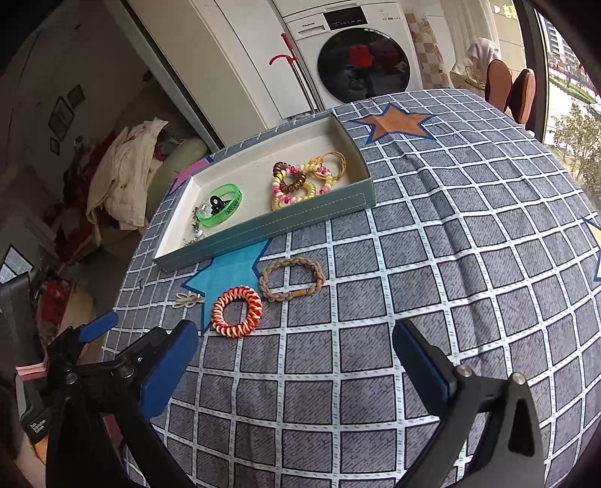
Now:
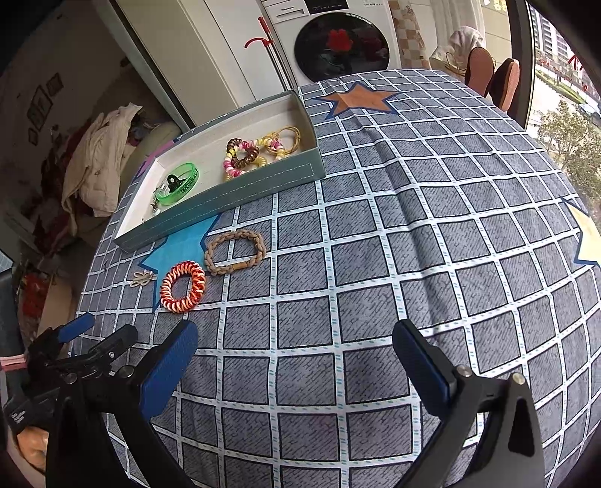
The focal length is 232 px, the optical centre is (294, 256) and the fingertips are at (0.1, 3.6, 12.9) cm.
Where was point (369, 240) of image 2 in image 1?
[422, 270]
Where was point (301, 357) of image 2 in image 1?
[363, 380]
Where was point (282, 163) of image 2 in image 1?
[336, 192]
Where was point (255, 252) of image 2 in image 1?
[314, 280]
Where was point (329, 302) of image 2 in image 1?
[389, 328]
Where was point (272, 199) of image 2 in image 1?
[324, 226]
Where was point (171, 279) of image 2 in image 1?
[223, 303]
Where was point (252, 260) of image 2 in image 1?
[311, 287]
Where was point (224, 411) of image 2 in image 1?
[284, 432]
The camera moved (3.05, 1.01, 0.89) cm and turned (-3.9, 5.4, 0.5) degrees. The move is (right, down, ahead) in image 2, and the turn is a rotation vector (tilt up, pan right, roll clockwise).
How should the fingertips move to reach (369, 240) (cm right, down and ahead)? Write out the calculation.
Same point in image 1: (422, 270)
Lens distortion: too large to triangulate
Depth by eye ≈ 16.5 cm
Right of the camera ≈ 5.6 cm
Down from the camera ≈ -1.2 cm
Offset = (right, down, depth) - fingertips = (5.6, -1.2, 16.5) - (0.1, 3.6, 12.9) = (5.5, -4.8, 3.6) cm
Between the fingers? no
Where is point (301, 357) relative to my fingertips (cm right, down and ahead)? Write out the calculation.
Same point in image 1: (363, 380)
Lens distortion: too large to triangulate
Depth by eye ≈ 13.9 cm
Right of the camera ≈ 0.5 cm
Down from the camera ≈ 6.5 cm
Offset = (right, down, depth) - fingertips = (0.5, 6.5, 13.9) - (0.1, 3.6, 12.9) = (0.4, 2.9, 1.0) cm
Between the fingers? no
